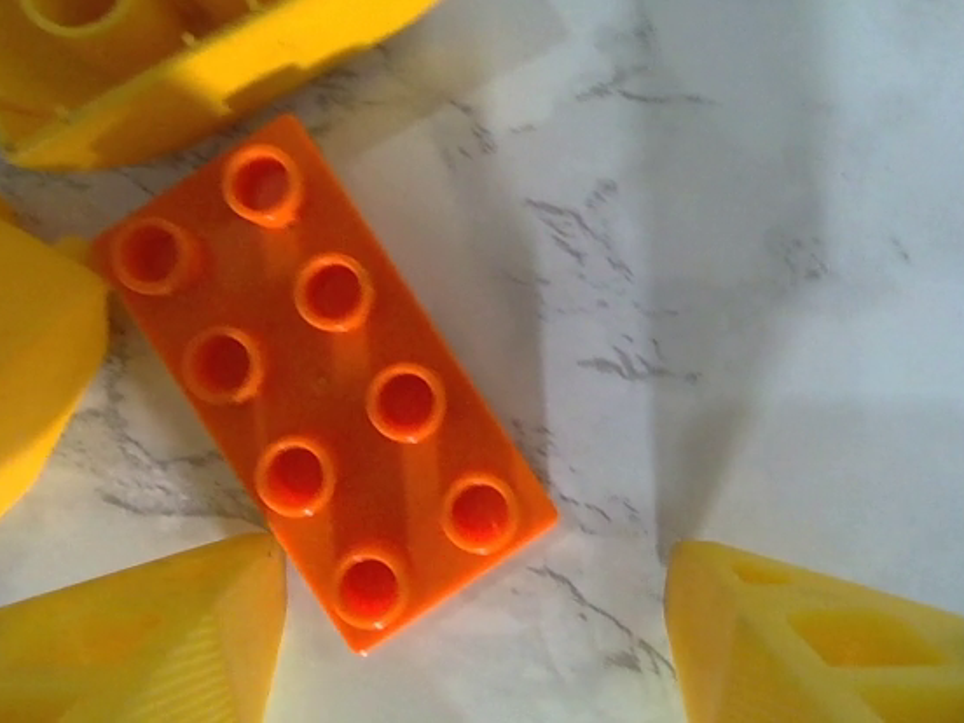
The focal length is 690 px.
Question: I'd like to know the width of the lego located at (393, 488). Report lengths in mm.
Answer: 30 mm.

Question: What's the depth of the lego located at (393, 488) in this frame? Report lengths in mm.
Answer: 85 mm.

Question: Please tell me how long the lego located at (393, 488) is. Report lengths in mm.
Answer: 61 mm.

